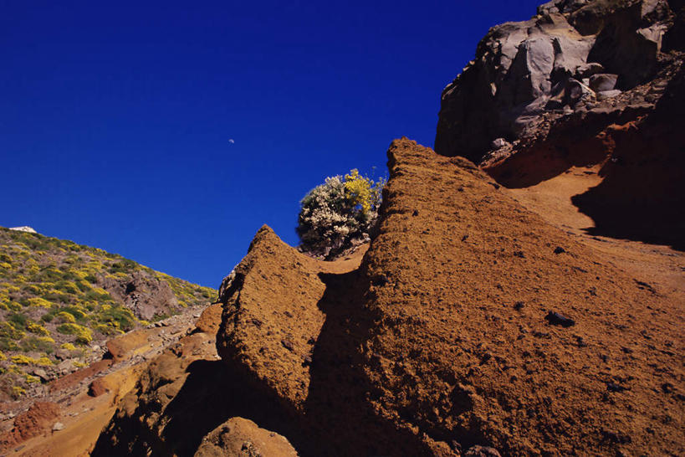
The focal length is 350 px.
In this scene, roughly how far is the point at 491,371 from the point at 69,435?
10.0 metres

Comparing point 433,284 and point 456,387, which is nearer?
point 456,387

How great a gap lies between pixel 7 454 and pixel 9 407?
938 centimetres

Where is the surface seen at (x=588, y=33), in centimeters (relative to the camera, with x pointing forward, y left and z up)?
(2027, -1424, 1126)

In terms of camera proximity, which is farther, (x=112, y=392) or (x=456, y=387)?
(x=112, y=392)

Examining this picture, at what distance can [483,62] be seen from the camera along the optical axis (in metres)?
22.1

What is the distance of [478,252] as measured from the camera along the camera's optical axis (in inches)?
196

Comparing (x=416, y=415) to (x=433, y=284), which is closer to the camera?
(x=416, y=415)

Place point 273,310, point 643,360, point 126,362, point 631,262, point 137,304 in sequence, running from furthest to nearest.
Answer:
1. point 137,304
2. point 126,362
3. point 631,262
4. point 273,310
5. point 643,360

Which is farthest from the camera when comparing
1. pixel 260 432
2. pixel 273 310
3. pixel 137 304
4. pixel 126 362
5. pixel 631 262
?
pixel 137 304

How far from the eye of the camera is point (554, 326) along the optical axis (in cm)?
381

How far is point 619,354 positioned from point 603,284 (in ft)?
4.60

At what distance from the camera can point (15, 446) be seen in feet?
32.3

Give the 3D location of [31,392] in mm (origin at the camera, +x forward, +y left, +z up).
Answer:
(16844, 14975, -7910)

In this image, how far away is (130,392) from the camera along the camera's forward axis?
23.7ft

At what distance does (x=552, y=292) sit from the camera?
432cm

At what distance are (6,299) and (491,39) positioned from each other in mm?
36128

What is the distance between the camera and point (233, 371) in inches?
195

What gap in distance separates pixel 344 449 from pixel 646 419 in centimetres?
282

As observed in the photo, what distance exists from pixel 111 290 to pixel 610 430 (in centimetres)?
3508

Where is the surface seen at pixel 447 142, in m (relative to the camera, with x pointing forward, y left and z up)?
(24.44, -7.30, 5.99)

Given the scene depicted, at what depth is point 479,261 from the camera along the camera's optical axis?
4832mm

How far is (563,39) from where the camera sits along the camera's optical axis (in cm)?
1975
